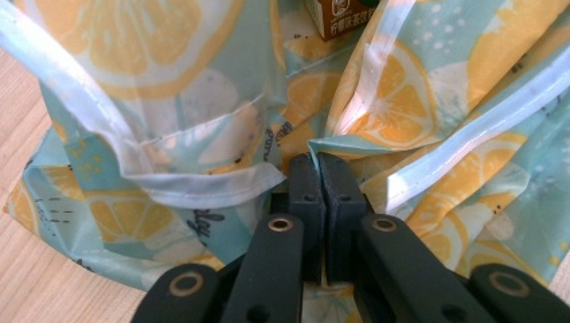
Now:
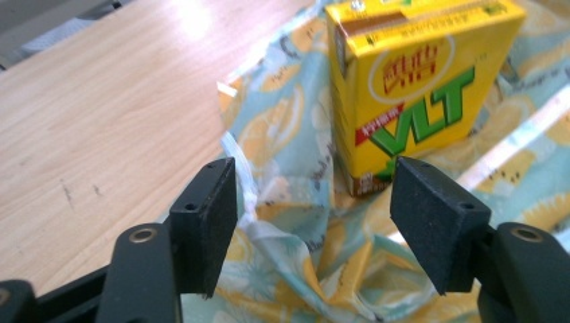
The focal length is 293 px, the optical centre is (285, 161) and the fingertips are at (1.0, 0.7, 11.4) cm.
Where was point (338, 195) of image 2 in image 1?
[304, 42]
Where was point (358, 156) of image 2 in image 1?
out of view
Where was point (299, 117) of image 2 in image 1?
out of view
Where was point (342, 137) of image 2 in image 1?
out of view
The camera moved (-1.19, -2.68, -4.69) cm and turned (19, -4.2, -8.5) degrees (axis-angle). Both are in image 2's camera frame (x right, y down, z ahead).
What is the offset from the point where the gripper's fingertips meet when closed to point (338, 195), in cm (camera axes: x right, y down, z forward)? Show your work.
Match in image 1: (304, 42)
Lens distortion: small
With the camera's turn undone = (304, 42) rotated by (-19, 4.2, 8.5) degrees = (333, 150)
Parallax in y = 150 - 195 = -45 px
Pixels from centre = 150 - 161 = -11 px
Depth = (focal length * move down - pixels from centre * move ahead) / parallax = (293 * (-2.68) - (-11) * (-4.69)) / (-45) = (-785.24 - 51.59) / (-45) = -836.83 / (-45) = 18.6 cm
Right of the camera = (x - centre x) * depth / focal length = (338 - 285) * 18.6 / 293 = 3.4 cm
Down from the camera = (y - centre y) * depth / focal length = (195 - 161) * 18.6 / 293 = 2.2 cm
Offset = (right, down, depth) - fingertips = (3.4, 2.2, 18.6) - (1.0, 0.7, 11.4) = (2.4, 1.5, 7.2) cm
Between the fingers? no
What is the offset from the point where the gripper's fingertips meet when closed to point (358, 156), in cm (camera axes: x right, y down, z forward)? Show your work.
Match in image 1: out of view, so can't triangulate
Estimated depth ~ 15.5 cm
Right of the camera = (x - centre x) * depth / focal length = (358 - 285) * 15.5 / 293 = 3.9 cm
Down from the camera = (y - centre y) * depth / focal length = (156 - 161) * 15.5 / 293 = -0.3 cm
Offset = (right, down, depth) - fingertips = (3.9, -0.3, 15.5) - (1.0, 0.7, 11.4) = (2.9, -1.0, 4.1) cm
Between the fingers? no
